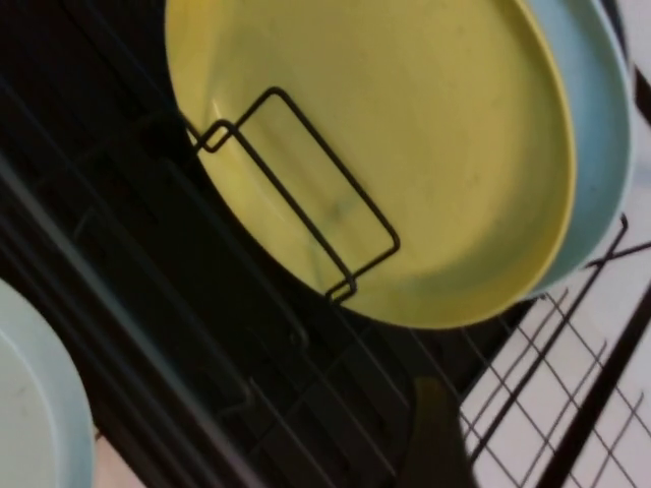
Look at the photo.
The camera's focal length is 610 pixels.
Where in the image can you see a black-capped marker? not visible
Give the pixel coordinates of the yellow plate. (366, 154)
depth of the spot at pixel (47, 297) approximately 28.3 cm
